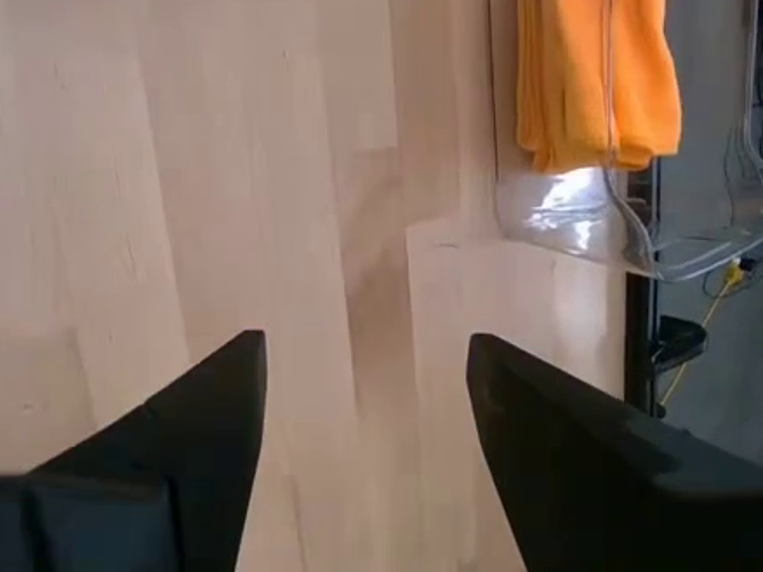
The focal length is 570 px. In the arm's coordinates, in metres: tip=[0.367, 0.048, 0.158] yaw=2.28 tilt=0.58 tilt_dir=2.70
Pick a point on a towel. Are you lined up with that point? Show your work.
Towel: at (570, 131)
Where the gripper would land: (152, 257)
Offset right in the image: about 0.225 m
Offset up in the image: about 0.064 m
Image right, in the arm's axes = (cos(yaw), sin(yaw)) = (cos(2.28), sin(2.28)) = (-0.651, 0.759)
Image up, in the arm's axes = (-sin(yaw), cos(yaw)) = (-0.759, -0.651)
Move = offset right * image right + offset up * image up = 0.225 * (-0.651, 0.759) + 0.064 * (-0.759, -0.651) = (-0.195, 0.129) m
Target = tip + move = (0.367, 0.048) + (-0.195, 0.129) = (0.172, 0.177) m
Distance to move = sqrt((-0.195)^2 + 0.129^2) = 0.234 m
Lined up (within 0.02 m)? 0.234 >= 0.02, so no
